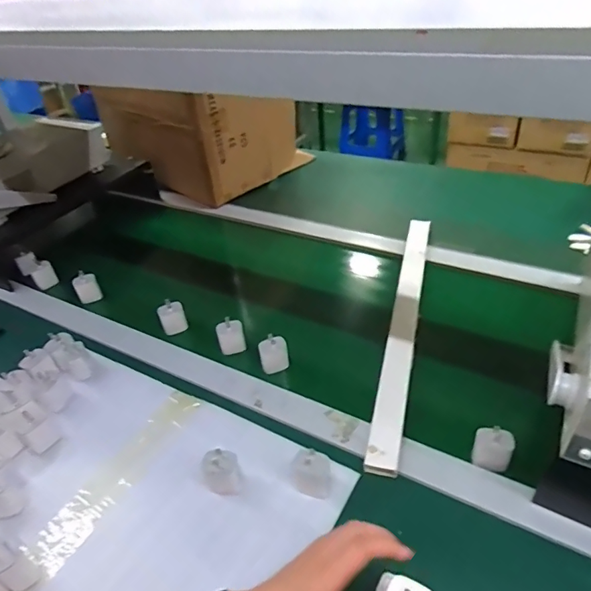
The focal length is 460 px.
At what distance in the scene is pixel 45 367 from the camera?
2.269 feet

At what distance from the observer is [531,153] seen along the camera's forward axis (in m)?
2.060

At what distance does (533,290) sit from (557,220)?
510mm

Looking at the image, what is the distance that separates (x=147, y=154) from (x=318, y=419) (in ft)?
2.734

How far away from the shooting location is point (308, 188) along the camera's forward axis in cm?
132.4

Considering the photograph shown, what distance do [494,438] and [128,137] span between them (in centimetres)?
102.6

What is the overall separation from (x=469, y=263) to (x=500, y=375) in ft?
0.771

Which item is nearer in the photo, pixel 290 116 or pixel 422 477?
pixel 422 477

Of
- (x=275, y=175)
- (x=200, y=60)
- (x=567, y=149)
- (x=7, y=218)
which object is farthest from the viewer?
(x=567, y=149)

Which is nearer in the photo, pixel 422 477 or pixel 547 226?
pixel 422 477

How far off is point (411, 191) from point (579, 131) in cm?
113.5

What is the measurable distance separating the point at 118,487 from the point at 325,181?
98.0 cm

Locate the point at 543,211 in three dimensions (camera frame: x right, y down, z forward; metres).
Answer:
(0.638, -0.216, 1.195)

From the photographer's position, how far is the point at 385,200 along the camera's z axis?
52.57 inches

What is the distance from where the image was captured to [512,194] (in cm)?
122.5

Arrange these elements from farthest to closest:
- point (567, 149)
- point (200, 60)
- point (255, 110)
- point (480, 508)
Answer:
point (567, 149), point (255, 110), point (200, 60), point (480, 508)

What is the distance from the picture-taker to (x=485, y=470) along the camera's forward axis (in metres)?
0.561

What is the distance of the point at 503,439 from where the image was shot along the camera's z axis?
1.771ft

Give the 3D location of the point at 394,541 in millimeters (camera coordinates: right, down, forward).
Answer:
(88, 220, 416)

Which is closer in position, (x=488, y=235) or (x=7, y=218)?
(x=7, y=218)

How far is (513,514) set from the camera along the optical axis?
1.681ft

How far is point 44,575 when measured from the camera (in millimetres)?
502

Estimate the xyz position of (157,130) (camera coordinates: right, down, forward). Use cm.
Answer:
(-32.7, -38.9, 110.0)
